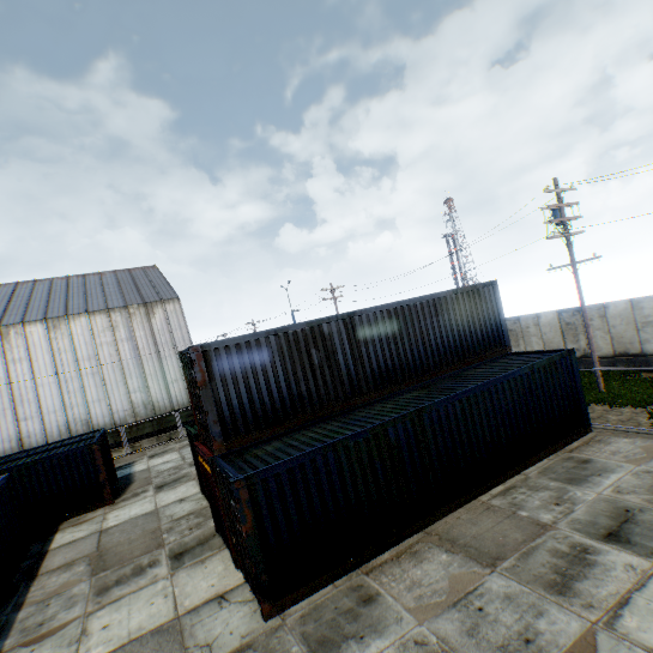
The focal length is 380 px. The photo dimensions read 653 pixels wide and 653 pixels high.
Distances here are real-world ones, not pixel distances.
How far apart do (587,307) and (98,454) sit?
25961 mm

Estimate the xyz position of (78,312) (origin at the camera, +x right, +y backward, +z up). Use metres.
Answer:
(-20.11, -30.77, 1.04)

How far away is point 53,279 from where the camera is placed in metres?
38.9

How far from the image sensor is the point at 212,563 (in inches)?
405

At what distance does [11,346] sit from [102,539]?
21824 mm

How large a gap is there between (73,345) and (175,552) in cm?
2418

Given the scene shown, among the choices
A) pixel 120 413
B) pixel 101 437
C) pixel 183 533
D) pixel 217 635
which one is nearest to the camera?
pixel 217 635

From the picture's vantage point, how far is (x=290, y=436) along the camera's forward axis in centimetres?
1068

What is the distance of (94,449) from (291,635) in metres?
14.2

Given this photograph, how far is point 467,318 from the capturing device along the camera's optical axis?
587 inches

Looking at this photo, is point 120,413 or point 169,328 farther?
point 169,328

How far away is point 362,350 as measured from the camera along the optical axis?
494 inches

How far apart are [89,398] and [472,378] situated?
92.8ft

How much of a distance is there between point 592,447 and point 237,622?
11.5 m

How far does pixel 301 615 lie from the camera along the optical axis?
7.62 m

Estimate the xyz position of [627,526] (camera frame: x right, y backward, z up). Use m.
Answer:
(6.45, -8.16, -4.33)

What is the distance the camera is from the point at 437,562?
833 centimetres

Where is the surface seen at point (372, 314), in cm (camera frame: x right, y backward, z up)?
(151, -1287, 35)

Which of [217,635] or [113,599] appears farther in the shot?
[113,599]

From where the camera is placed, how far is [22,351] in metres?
28.1

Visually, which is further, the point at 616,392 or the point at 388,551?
the point at 616,392

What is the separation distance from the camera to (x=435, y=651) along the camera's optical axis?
6.15 metres

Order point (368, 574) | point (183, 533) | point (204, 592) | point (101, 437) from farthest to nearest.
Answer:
point (101, 437) > point (183, 533) > point (204, 592) > point (368, 574)
